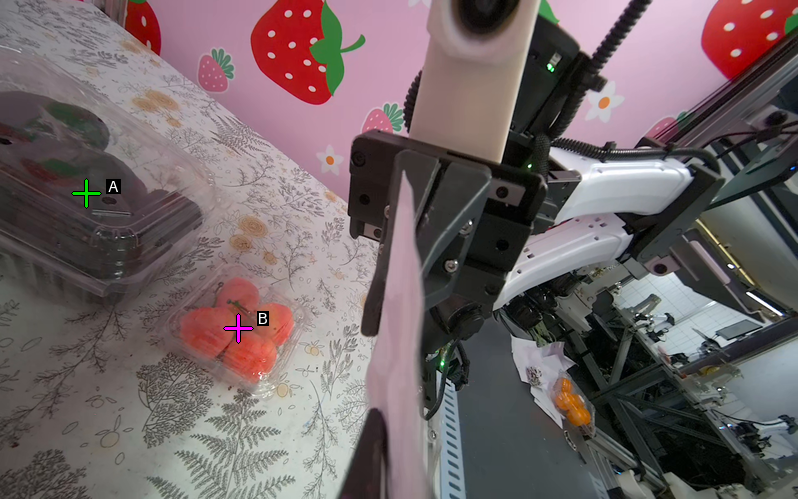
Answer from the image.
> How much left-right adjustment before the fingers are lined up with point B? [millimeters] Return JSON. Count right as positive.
{"right_mm": -130}
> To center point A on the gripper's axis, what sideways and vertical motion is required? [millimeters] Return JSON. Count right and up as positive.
{"right_mm": -208, "up_mm": 39}
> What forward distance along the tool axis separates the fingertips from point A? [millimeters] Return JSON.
{"estimate_mm": 128}
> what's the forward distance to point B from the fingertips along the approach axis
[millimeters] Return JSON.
{"estimate_mm": 126}
